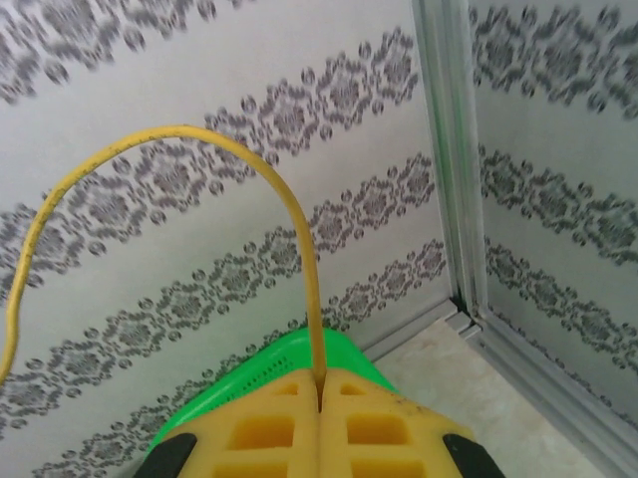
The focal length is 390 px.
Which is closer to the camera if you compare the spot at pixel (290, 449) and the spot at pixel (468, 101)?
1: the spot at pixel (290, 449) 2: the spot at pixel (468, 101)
1

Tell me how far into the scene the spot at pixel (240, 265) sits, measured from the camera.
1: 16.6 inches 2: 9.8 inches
1

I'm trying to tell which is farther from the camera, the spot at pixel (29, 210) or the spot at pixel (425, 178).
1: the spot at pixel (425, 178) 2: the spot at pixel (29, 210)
1

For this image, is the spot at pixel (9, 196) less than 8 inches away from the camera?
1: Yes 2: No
2

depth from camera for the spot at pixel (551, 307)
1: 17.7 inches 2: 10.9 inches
1

